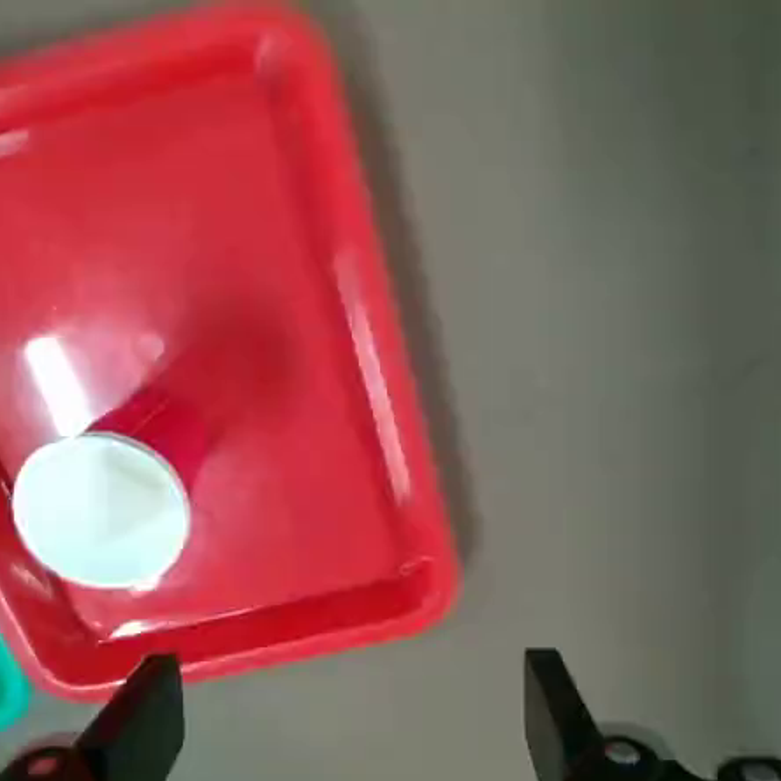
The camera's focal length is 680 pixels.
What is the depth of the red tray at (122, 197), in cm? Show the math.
Physical span ≈ 34.0 cm
Edge pixels: (48, 52), (200, 676)
Apparent span = √((200 − 48)² + (676 − 52)²) = 642 px
Distance from the camera = focal length × physical span / apparent span = 680 × 34.0 / 642 = 36.0 cm
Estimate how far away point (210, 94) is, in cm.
32.2
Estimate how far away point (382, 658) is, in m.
0.44
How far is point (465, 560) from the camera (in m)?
0.42
